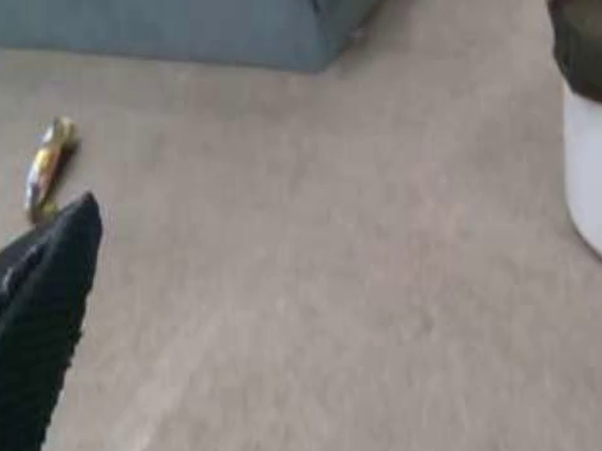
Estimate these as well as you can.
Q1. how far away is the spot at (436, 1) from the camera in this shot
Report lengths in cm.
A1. 119 cm

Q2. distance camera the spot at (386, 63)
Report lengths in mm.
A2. 1053 mm

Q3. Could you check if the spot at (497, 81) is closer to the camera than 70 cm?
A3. no

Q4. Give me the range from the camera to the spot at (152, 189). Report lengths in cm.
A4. 91 cm

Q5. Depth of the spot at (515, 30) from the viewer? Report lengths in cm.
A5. 106 cm

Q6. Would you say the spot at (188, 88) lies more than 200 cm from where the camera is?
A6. no

